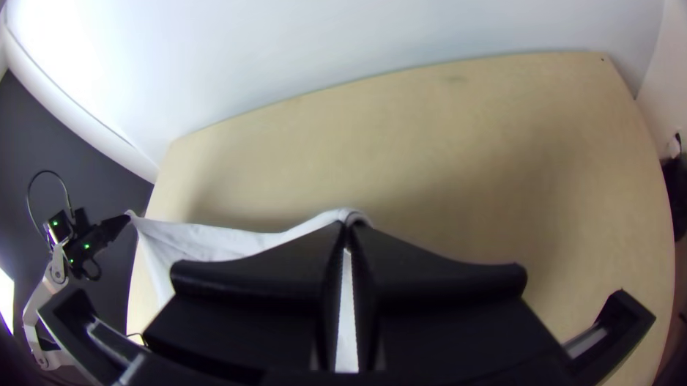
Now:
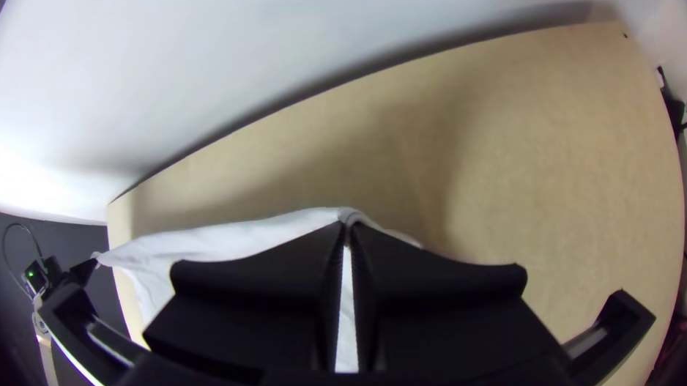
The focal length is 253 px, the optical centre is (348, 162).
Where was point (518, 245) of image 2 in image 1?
[524, 146]
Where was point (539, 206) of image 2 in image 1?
[535, 128]
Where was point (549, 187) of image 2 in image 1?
[541, 120]
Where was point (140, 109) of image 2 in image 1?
[298, 44]
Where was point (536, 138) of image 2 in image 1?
[532, 98]
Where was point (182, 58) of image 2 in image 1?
[349, 22]
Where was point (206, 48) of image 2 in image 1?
[366, 22]
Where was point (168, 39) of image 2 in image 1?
[350, 7]
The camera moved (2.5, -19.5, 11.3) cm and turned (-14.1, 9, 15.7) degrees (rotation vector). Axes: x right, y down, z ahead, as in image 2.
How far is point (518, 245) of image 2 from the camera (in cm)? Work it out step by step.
Same point in image 1: (524, 146)
Lens distortion: too large to triangulate
Estimated depth ≈ 14.7 cm
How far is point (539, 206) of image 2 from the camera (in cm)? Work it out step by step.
Same point in image 1: (535, 128)
Lens distortion: too large to triangulate
Estimated depth ≈ 14.5 cm
